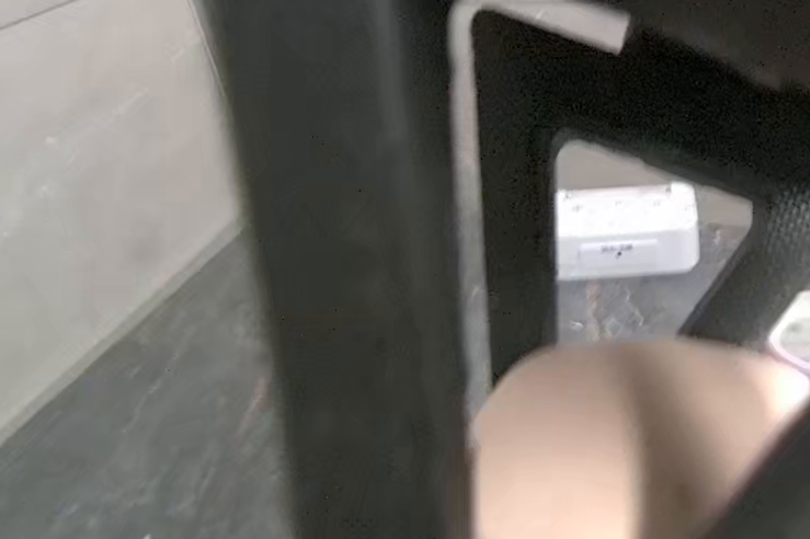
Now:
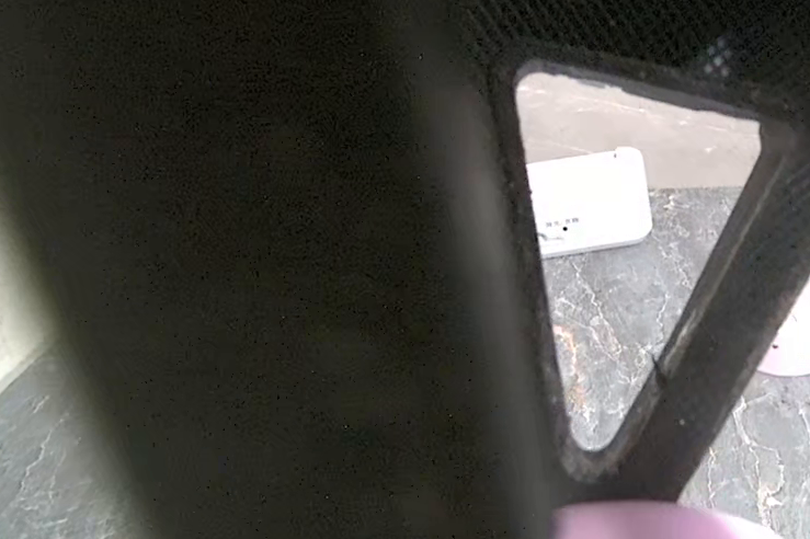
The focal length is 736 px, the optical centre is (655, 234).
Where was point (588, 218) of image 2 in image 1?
[640, 247]
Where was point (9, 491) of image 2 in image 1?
[94, 440]
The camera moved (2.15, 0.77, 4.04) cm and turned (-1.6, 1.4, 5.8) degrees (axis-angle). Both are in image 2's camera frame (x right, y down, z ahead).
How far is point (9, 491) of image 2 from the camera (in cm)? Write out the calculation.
In image 1: (94, 440)
Lens distortion: small, but non-square pixels can throw off triangulation
Estimated depth ~ 45.7 cm
